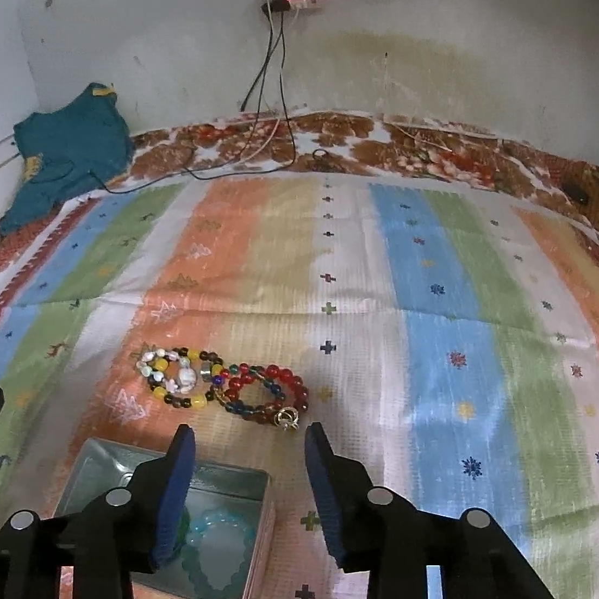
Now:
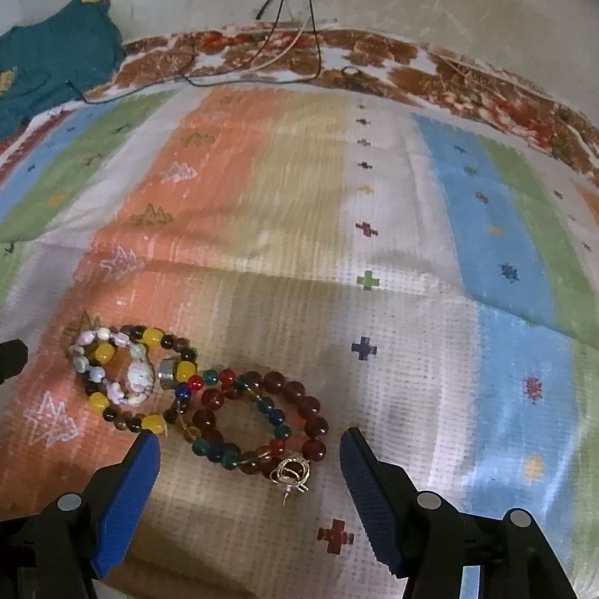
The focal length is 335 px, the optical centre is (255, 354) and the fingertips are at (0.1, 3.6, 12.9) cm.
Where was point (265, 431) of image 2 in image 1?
[269, 398]
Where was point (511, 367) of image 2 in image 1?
[434, 347]
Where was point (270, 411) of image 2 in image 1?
[271, 386]
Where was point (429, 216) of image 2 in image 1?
[373, 262]
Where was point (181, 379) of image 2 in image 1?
[215, 373]
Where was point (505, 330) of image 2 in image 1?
[428, 325]
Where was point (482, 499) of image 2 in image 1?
[425, 431]
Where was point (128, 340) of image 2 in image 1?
[178, 356]
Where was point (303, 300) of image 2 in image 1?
[287, 324]
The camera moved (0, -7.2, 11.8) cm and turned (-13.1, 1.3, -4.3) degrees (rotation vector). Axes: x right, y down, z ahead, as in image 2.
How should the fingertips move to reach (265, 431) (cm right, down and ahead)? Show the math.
Same point in image 1: (269, 398)
Lens distortion: small
Corrected for the turn = (269, 398) rotated by (13.1, -1.3, 4.3) degrees = (261, 322)
Parallax in y = 322 − 431 = -109 px
Pixels from centre = 322 − 354 = -32 px
Depth = (focal length × move down − pixels from centre × move ahead) ÷ parallax = (335 × (-7.2) − (-32) × 11.8) ÷ (-109) = (-2412 − (-377.6)) ÷ (-109) = -2034.4 ÷ (-109) = 18.7 cm
Right of the camera = (x − centre x) × depth ÷ focal length = (265 − 255) × 18.7 ÷ 335 = 0.6 cm
Down from the camera = (y − centre y) × depth ÷ focal length = (431 − 354) × 18.7 ÷ 335 = 4.3 cm
From the fingertips = (right, down, depth) − fingertips = (0.6, 4.3, 18.7) − (0.1, 3.6, 12.9) = (0.5, 0.7, 5.8) cm
Between the fingers? no
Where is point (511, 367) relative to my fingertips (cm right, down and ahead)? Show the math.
Same point in image 1: (434, 347)
Lens distortion: noticeable, but triangulation still works here
Corrected for the turn = (434, 347) rotated by (13.1, -1.3, 4.3) degrees = (432, 283)
Parallax in y = 283 − 367 = -84 px
Pixels from centre = 283 − 354 = -71 px
Depth = (focal length × move down − pixels from centre × move ahead) ÷ parallax = (335 × (-7.2) − (-71) × 11.8) ÷ (-84) = (-2412 − (-837.8)) ÷ (-84) = -1574.2 ÷ (-84) = 18.7 cm
Right of the camera ≈ 18.2 cm
Down from the camera ≈ 0.9 cm
From the fingertips = (right, down, depth) − fingertips = (18.2, 0.9, 18.7) − (0.1, 3.6, 12.9) = (18.1, -2.7, 5.8) cm
Between the fingers? no
